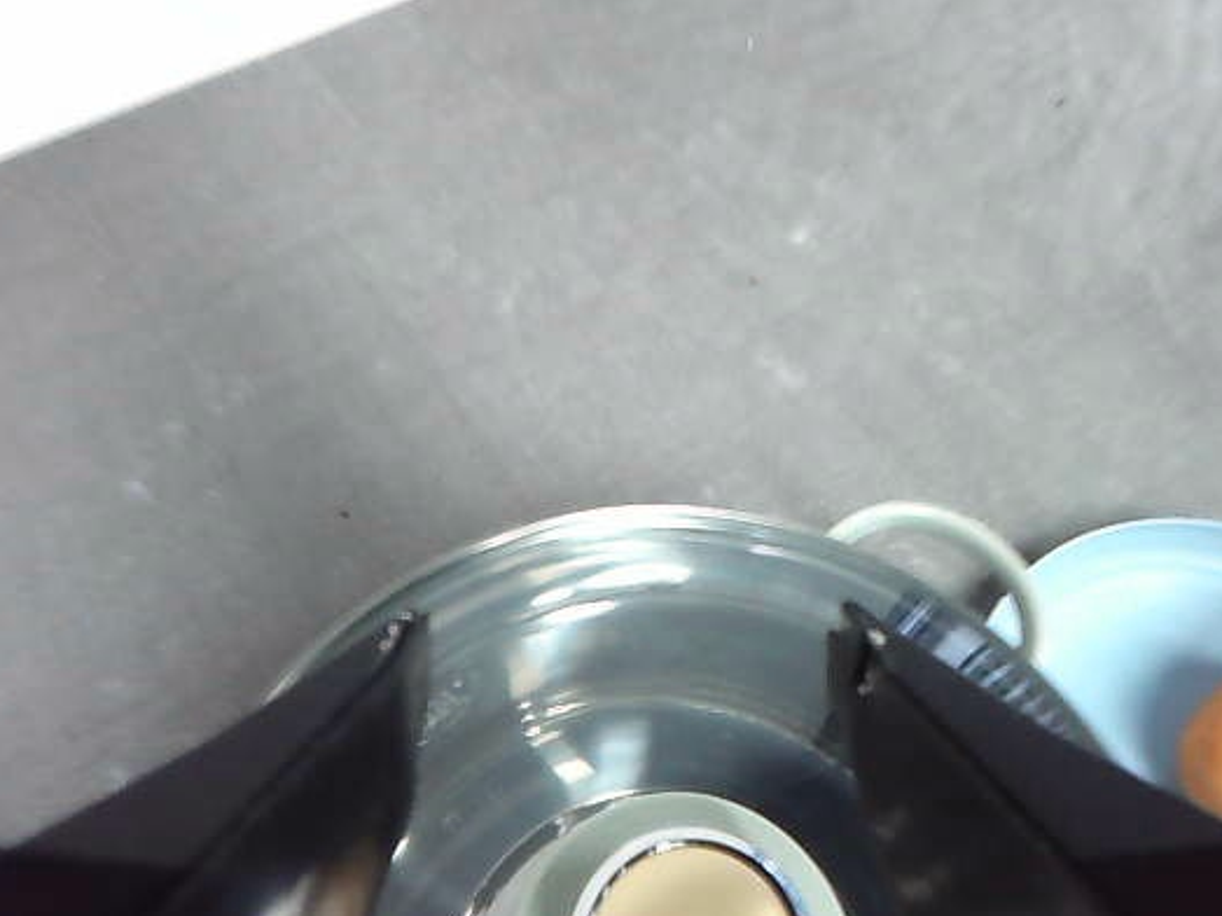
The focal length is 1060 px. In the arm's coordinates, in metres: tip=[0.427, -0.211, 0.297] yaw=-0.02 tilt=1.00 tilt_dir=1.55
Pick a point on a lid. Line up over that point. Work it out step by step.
Lid: pixel (639, 613)
Spot straight below the gripper: (633, 844)
Offset right in the picture ~ 0.001 m
Offset up in the picture ~ 0.077 m
Picture right, in the arm's axes = (cos(yaw), sin(yaw)) = (cos(-0.02), sin(-0.02)) = (1.000, -0.020)
Picture up, in the arm's axes = (-sin(yaw), cos(yaw)) = (0.020, 1.000)
Move = offset right * picture right + offset up * picture up = 0.001 * (1.000, -0.020) + 0.077 * (0.020, 1.000) = (0.003, 0.077) m
Goal = tip + move = (0.427, -0.211) + (0.003, 0.077) = (0.430, -0.134) m
Length of the move = sqrt(0.003**2 + 0.077**2) = 0.077 m
Lined up to begin with (within 0.02 m)? 0.077 >= 0.02, so no
